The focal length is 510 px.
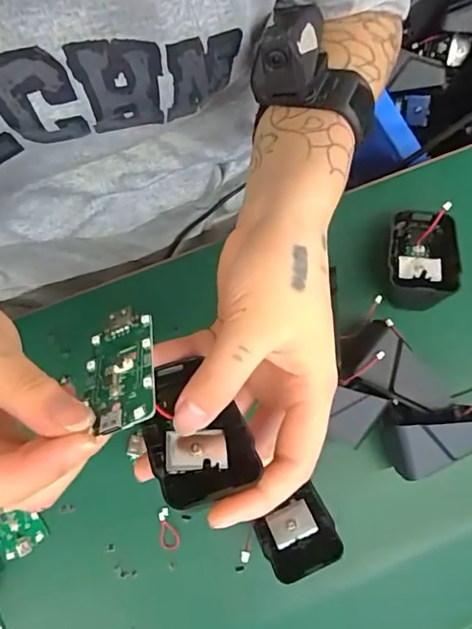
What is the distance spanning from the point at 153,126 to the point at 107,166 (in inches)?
2.01

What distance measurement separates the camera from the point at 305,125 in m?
0.285

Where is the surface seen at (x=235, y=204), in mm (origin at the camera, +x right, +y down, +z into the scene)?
(-1, -98, 453)

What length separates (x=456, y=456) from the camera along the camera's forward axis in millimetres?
325

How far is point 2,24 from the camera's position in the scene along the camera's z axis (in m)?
0.217

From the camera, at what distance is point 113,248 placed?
41.6 cm

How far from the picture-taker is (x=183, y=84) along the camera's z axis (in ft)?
0.913

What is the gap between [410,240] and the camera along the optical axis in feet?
1.239

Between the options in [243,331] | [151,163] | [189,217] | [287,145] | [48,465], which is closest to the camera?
[48,465]

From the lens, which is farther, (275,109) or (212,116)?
(212,116)

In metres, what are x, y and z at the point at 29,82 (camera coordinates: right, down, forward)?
(-0.103, -0.116, 0.247)

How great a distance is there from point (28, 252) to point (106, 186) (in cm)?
11.2

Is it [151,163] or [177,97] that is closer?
[177,97]

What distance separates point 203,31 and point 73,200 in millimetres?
176

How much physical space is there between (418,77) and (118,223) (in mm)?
307

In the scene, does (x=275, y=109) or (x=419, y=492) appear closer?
(x=275, y=109)

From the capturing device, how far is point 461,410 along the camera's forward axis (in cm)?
35.3

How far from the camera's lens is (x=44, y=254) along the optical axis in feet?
1.404

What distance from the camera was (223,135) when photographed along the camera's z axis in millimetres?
385

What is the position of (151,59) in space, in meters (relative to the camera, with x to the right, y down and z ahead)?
(-0.043, -0.128, 0.253)

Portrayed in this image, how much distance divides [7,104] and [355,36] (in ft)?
0.694

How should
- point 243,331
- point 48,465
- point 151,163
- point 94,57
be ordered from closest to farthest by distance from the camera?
point 48,465 < point 243,331 < point 94,57 < point 151,163
